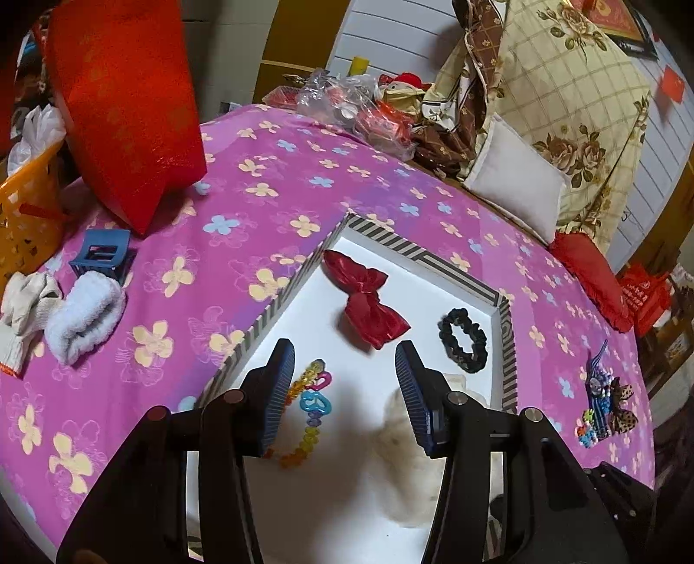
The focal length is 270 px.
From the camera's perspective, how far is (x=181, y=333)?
0.601 ft

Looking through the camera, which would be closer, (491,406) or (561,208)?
(491,406)

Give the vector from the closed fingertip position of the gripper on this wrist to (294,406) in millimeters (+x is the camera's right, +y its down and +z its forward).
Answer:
(-35, 53, 45)

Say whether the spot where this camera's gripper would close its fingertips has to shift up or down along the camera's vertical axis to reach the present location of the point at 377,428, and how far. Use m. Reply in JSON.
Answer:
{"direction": "down", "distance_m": 0.075}

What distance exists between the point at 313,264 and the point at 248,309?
7.4 cm

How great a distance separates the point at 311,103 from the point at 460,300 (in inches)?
25.05

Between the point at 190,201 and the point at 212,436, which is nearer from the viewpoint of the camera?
the point at 212,436

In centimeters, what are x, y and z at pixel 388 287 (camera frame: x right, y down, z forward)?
(4.8, 0.4, 28.7)

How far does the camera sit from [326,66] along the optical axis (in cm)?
85.4

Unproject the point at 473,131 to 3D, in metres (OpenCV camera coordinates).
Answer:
(0.448, -0.527, 0.737)

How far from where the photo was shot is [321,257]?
0.893 feet

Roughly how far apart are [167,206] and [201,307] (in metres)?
0.15

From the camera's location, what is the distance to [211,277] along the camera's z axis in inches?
8.94

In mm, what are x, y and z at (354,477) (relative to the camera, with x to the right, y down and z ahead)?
(7, 135, 152)

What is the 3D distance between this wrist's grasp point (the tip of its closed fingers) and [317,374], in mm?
73

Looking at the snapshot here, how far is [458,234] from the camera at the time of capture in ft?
1.45

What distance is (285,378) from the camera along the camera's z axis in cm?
10.0

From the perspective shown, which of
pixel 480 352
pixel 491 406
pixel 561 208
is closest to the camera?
pixel 491 406

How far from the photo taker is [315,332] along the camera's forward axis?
0.22 meters

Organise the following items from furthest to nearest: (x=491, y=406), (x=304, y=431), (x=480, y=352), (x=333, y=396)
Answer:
(x=480, y=352), (x=491, y=406), (x=333, y=396), (x=304, y=431)

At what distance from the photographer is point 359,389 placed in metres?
0.20

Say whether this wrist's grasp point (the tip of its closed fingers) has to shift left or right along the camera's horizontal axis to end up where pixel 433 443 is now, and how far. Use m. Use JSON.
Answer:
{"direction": "right", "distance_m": 0.026}

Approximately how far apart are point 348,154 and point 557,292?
560 mm

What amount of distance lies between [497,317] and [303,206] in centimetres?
29.0

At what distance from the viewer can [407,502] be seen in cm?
14.4

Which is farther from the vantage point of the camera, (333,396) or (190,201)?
(190,201)

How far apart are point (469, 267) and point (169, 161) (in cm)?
41.2
